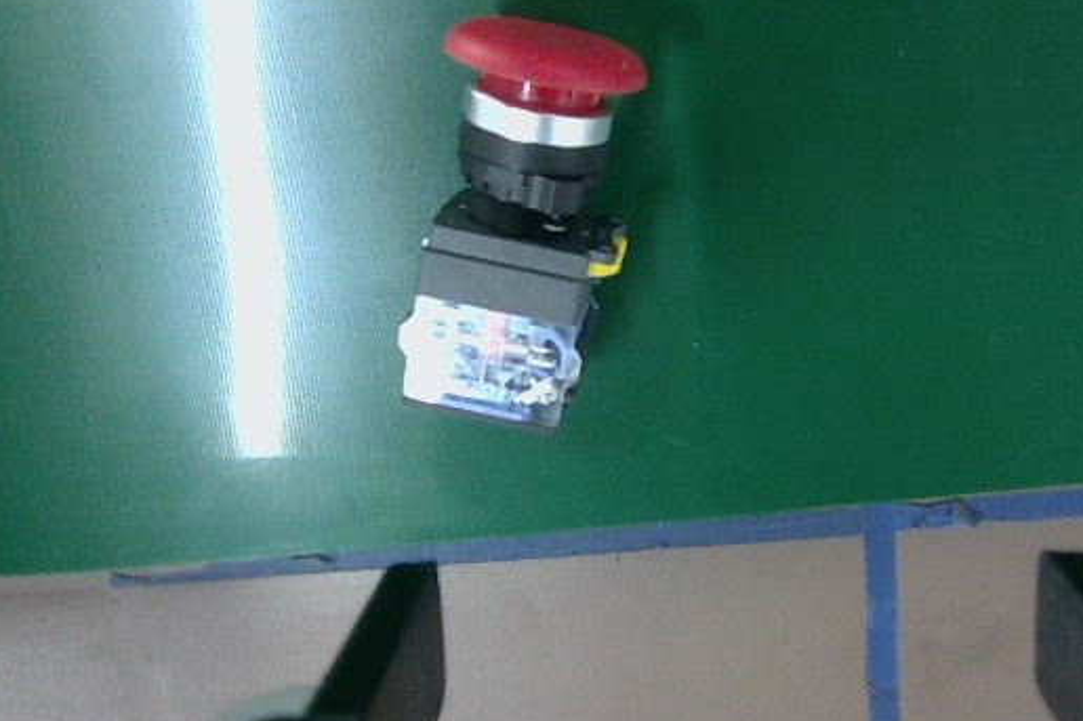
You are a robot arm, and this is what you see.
(1) Find the true width of the red button.
Solution: 1.8 centimetres or so.
(2) How long is the red button from one end to the other?
Solution: I'd put the red button at 3.8 centimetres.
